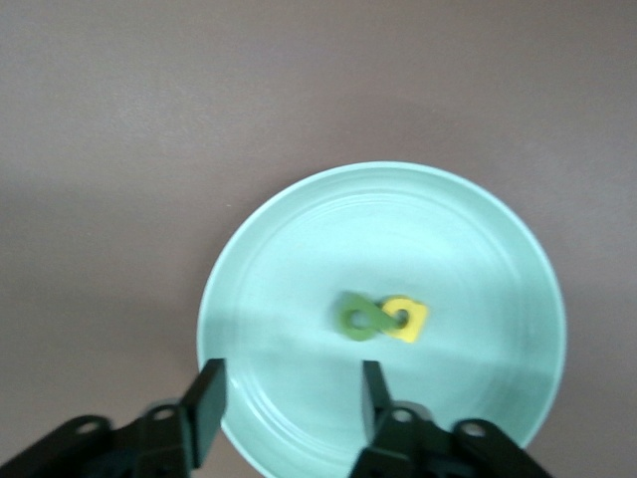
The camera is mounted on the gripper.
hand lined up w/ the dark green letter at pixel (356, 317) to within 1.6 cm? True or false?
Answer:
false
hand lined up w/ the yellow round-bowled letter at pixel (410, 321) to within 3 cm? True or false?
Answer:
false
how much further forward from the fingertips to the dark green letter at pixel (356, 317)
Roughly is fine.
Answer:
6 cm ahead.
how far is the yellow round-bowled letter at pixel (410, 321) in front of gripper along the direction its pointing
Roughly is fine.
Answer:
Looks like 6 cm.
